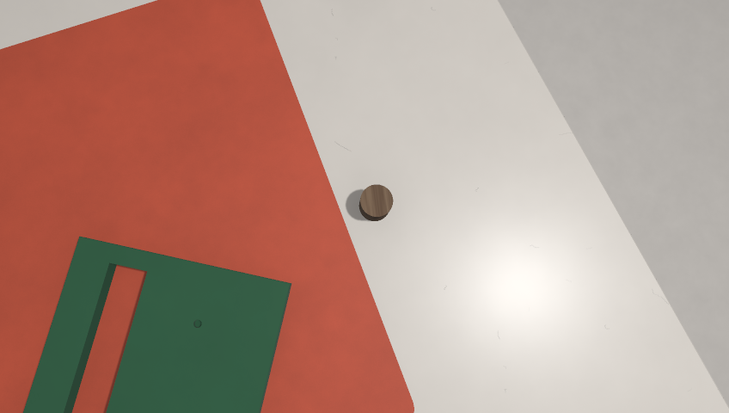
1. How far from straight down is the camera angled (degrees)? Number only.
10
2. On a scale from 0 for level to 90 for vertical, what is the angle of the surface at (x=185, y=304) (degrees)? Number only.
0
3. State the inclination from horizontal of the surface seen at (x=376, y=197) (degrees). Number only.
0
